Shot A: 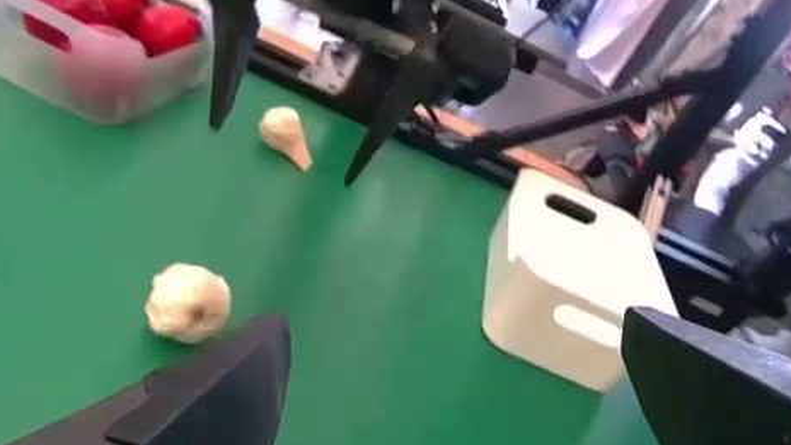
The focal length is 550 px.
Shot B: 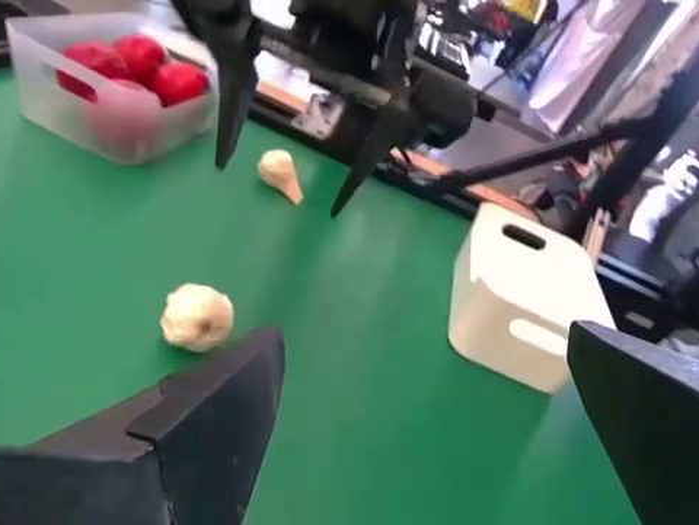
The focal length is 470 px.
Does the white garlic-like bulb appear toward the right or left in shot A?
Left.
